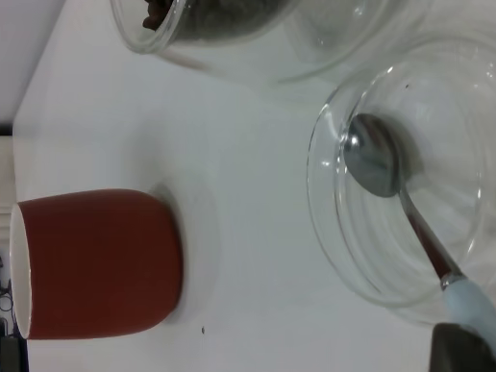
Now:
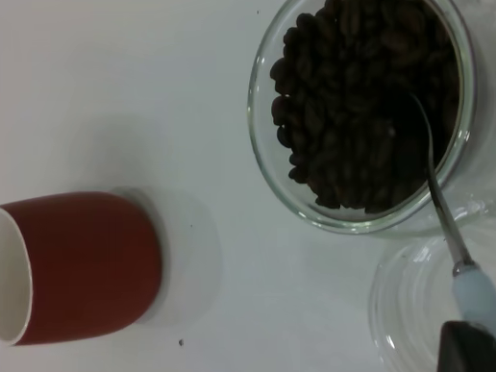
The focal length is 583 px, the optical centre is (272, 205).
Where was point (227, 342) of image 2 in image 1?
[234, 318]
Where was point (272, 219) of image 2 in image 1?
[249, 161]
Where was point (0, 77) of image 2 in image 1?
[81, 133]
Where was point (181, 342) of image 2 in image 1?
[203, 330]
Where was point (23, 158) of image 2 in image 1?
hidden
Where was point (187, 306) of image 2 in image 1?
[203, 291]
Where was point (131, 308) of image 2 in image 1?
[148, 299]
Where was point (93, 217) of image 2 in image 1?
[102, 206]
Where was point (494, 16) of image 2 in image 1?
out of view
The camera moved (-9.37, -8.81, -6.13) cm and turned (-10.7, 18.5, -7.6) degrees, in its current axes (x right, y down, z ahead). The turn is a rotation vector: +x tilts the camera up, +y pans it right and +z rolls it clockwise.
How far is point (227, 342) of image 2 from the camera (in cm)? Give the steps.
Match in image 1: (234, 318)
Lens distortion: small
Without the rotation = (234, 318) rotated by (10.7, -18.5, 7.6) degrees = (28, 192)
Shift in x = 28 - 227 = -199 px
Pixels from centre = 28 - 272 = -244 px
Depth = (focal length · move right - pixels from centre · move ahead) / shift = (583 · (-9.37) - (-244) · (-6.13)) / (-199) = (-5462.71 - 1495.72) / (-199) = -6958.43 / (-199) = 35.0 cm
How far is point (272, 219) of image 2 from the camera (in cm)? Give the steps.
Match in image 1: (249, 161)
Lens distortion: small
Without the rotation = (249, 161) rotated by (10.7, -18.5, 7.6) degrees = (61, 25)
Shift in x = 61 - 272 = -211 px
Pixels from centre = 61 - 272 = -211 px
Depth = (focal length · move right - pixels from centre · move ahead) / shift = (583 · (-9.37) - (-211) · (-6.13)) / (-211) = (-5462.71 - 1293.43) / (-211) = -6756.14 / (-211) = 32.0 cm
